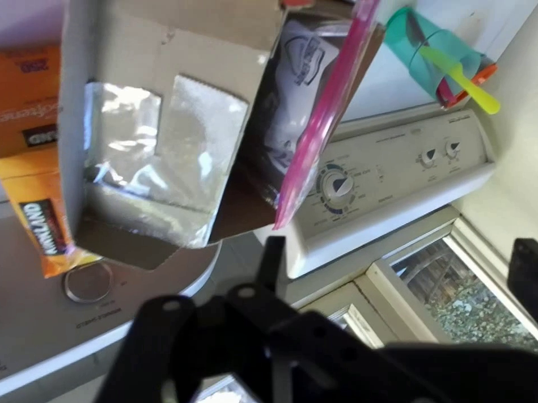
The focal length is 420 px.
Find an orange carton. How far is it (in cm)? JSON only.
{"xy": [22, 107], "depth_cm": 32.7}
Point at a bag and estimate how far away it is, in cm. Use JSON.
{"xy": [321, 125], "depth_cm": 31.3}
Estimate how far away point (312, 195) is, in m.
0.724
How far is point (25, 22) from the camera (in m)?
0.357
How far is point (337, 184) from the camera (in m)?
0.762
